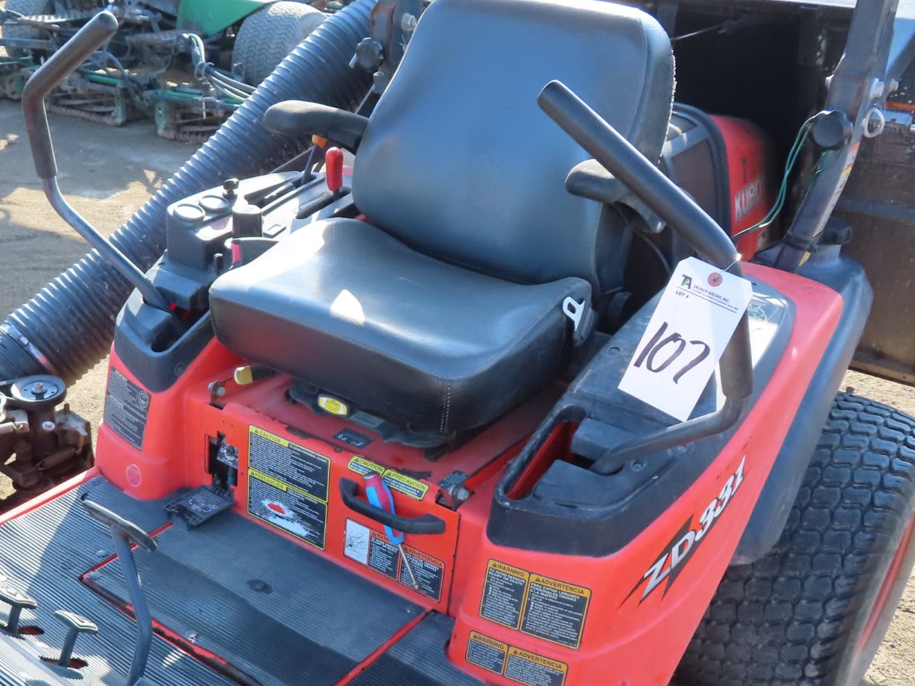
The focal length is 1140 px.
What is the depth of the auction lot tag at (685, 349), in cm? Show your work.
Endpoints: (721, 268), (651, 405)
Actual size ≈ 21.0 cm
Apparent size = √((721 - 651)² + (405 - 268)²) = 154 px
Distance = focal length · actual size / apparent size = 1140 · 21.0 / 154 = 155.5 cm
